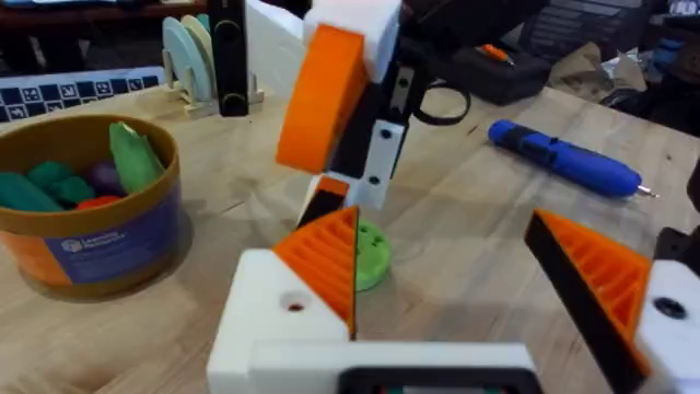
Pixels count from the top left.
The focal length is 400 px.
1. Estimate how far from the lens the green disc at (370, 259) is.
The camera is separated from the green disc at (370, 259) by 365 millimeters.
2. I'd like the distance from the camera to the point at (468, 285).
The image puts the point at (468, 285) at a depth of 381 millimeters.
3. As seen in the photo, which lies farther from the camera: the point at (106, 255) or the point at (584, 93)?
Looking at the point at (106, 255) and the point at (584, 93), the one further back is the point at (584, 93).
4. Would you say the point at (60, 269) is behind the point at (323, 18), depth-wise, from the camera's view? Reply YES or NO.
YES
